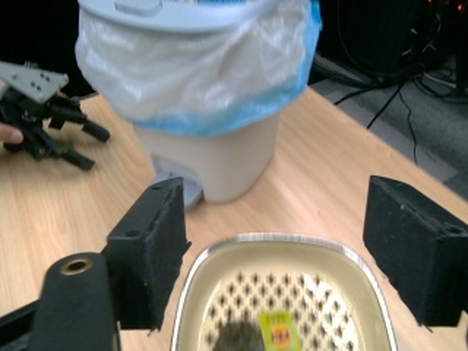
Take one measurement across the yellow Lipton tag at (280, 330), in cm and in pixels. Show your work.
Physical size ≈ 2.5 cm
Endpoints: (262, 330), (296, 330)
Apparent size = 296 - 262 = 34 px
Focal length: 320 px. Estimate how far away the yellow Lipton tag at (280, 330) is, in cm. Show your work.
Distance from the camera = focal length · physical size / apparent size = 320 · 2.5 / 34 = 23.5 cm
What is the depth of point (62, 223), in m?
0.41
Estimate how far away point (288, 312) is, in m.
0.24
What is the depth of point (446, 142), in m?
1.48
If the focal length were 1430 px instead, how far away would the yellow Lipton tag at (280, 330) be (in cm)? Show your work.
Distance from the camera = focal length · physical size / apparent size = 1430 · 2.5 / 34 = 105.1 cm
